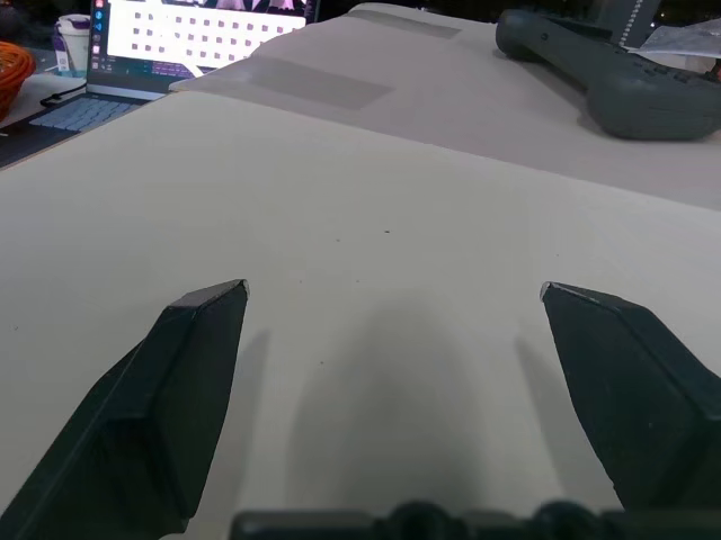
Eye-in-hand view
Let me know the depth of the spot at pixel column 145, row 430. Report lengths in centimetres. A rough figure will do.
6 centimetres, roughly.
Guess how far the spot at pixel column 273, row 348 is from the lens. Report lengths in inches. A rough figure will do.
5 inches, roughly.
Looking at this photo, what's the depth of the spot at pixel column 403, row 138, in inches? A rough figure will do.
It's 9 inches away.
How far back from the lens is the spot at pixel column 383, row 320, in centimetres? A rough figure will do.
It's roughly 13 centimetres from the lens.
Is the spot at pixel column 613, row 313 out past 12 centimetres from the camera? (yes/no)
No
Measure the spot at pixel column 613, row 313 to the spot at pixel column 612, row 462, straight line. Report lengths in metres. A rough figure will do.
Just about 0.03 metres.
